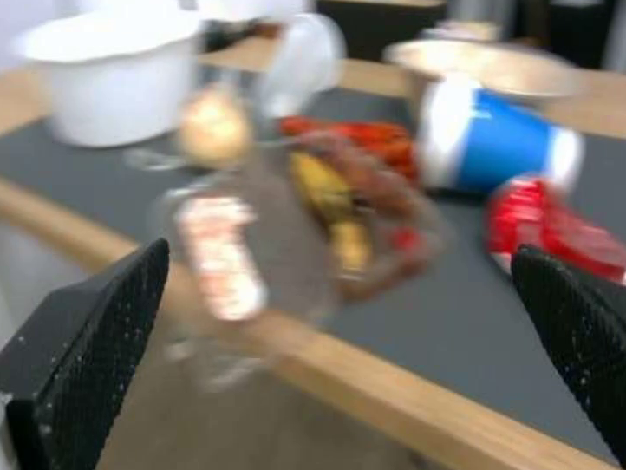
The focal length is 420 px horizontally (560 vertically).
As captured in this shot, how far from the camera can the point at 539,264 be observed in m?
0.105

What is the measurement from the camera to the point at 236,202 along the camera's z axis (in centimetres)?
37.3

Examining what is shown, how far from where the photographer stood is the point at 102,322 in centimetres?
8.3

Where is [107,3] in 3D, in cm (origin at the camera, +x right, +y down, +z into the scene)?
(-57.9, -48.6, 116.0)

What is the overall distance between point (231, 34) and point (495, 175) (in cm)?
62.9

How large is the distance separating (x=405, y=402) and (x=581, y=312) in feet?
0.542

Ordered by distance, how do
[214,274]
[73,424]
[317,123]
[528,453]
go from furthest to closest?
1. [317,123]
2. [214,274]
3. [528,453]
4. [73,424]

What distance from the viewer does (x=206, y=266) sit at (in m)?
0.323

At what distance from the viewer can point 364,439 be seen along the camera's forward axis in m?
1.093

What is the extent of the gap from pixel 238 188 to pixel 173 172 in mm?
108

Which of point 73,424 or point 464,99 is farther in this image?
point 464,99

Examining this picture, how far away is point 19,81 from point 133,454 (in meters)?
0.710

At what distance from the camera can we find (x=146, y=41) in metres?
0.628

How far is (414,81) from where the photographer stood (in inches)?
18.75

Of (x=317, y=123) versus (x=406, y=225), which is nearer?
(x=406, y=225)

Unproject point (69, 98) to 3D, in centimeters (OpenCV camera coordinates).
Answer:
(-27.8, -11.7, 47.0)

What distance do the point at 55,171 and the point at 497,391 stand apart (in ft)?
1.548

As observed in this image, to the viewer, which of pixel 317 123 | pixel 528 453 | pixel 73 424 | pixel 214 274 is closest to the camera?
pixel 73 424

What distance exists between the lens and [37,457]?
65mm

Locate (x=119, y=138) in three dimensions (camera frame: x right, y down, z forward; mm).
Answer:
(-233, -87, 499)

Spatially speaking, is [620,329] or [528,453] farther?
[528,453]

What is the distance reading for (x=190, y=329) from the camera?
292mm

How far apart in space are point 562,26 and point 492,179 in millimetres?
2531
